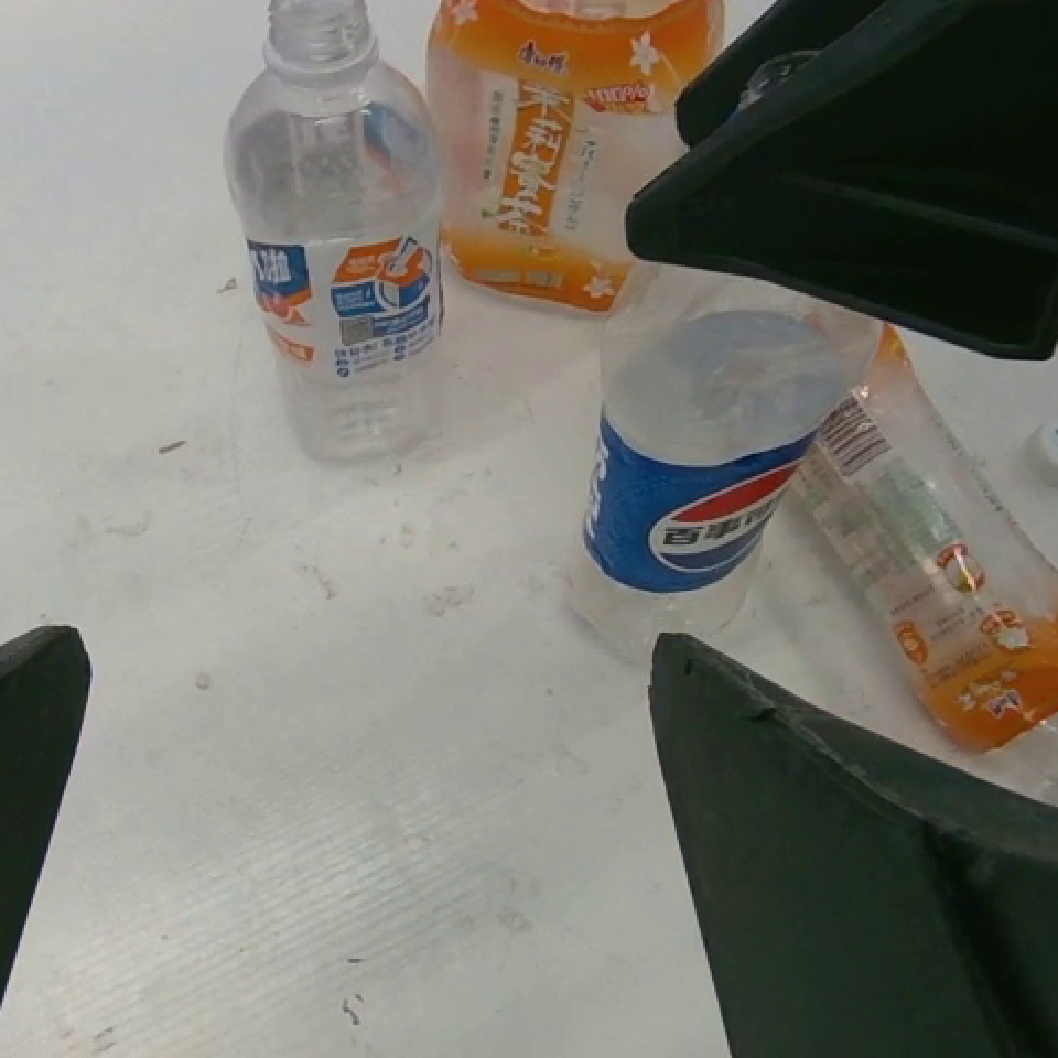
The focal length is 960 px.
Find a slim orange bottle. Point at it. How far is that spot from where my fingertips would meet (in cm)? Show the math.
Where the fingertips would meet: pixel (365, 649), depth ≈ 14.9 cm
Slim orange bottle: pixel (1003, 640), depth ≈ 31.1 cm
Forward = object depth - fingertip depth = 31.1 - 14.9 = 16.2 cm
Right of the fingertips ≈ 20.4 cm
Down from the fingertips ≈ 1.6 cm
Distance = √(forward² + right² + down²) = √(16.2² + 20.4² + 1.6²) = 26.1 cm
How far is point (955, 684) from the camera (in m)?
0.324
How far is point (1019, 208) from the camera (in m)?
0.152
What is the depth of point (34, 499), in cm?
40.8
